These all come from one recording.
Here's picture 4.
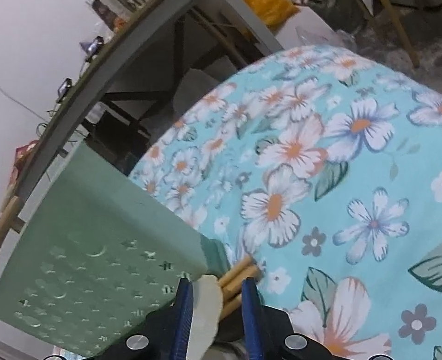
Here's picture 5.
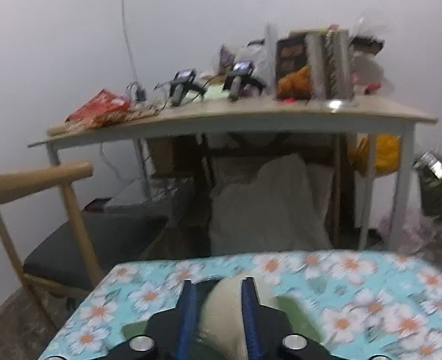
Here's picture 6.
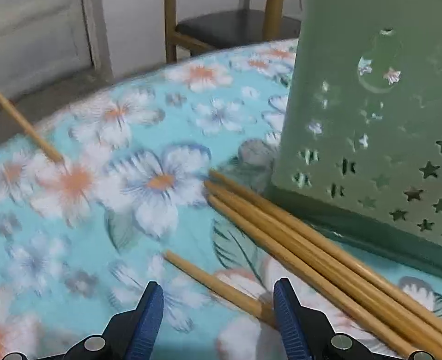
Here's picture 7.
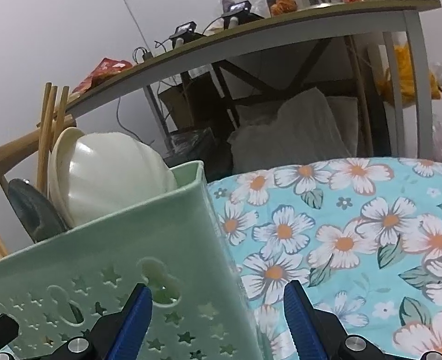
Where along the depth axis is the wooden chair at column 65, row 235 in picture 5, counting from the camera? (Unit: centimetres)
~81.9 cm
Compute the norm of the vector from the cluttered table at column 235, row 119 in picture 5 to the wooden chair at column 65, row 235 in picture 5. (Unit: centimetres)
~65.4 cm
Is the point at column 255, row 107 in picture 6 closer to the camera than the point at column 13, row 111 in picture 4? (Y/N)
Y
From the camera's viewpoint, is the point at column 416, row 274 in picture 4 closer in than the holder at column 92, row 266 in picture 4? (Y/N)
Y
